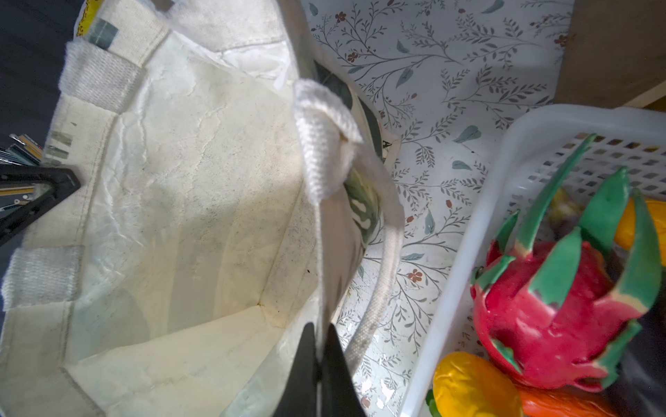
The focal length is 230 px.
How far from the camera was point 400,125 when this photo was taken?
1.094 feet

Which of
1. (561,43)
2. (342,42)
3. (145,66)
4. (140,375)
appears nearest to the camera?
(145,66)

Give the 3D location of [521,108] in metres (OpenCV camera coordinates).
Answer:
(0.247, -0.108, 0.287)

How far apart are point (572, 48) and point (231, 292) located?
1.566 ft

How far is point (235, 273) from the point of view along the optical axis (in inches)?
11.50

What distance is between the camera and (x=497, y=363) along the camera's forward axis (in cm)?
21.9

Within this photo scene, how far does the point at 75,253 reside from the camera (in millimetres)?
186

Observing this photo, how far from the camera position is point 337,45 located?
384 mm

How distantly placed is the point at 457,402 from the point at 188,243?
0.296 meters

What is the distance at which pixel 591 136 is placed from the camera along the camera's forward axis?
7.14 inches

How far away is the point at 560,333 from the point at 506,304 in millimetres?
33

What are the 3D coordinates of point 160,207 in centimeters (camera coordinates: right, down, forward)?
(-15.4, 0.4, 22.4)

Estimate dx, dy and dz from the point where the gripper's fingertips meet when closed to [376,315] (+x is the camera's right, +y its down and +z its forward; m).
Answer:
(0.026, -0.003, 0.012)

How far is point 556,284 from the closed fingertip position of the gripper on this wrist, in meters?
0.188

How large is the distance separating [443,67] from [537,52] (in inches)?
4.12

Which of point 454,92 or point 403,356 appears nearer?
point 403,356

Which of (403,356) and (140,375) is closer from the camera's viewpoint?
(140,375)

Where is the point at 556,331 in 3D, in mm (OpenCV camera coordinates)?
(173, 88, 172)

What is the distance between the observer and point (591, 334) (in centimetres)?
16.7

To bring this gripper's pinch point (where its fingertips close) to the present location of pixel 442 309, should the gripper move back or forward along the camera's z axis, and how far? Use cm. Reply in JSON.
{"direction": "forward", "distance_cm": 10.2}

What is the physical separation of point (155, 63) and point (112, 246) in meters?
0.149

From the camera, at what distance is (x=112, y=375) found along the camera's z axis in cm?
19.4

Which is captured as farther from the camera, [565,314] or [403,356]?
[403,356]

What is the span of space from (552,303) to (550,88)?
250 millimetres

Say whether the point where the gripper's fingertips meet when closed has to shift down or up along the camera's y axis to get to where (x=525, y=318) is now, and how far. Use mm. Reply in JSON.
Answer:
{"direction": "down", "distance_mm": 34}

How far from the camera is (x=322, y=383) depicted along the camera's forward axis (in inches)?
2.76

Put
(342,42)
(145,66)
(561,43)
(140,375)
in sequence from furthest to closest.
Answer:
(342,42) > (561,43) > (140,375) > (145,66)
